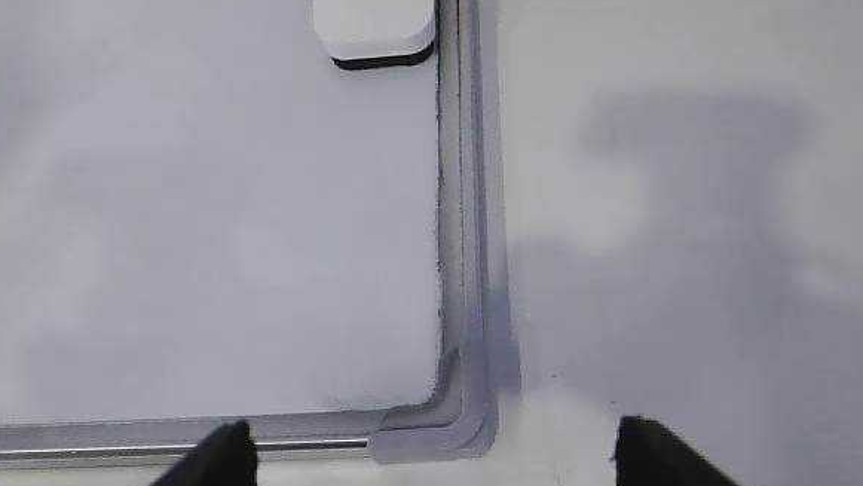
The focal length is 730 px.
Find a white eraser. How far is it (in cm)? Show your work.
Pixel: (367, 26)
Endpoints: (314, 26), (434, 26)
Span in the image = 434 - 314 = 120 px
Physical span: about 6.1 cm
Distance from the camera = focal length * physical span / span in the image = 730 * 6.1 / 120 = 37.1 cm
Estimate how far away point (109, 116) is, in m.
0.40
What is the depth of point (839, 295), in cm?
31.3
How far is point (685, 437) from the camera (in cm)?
29.7
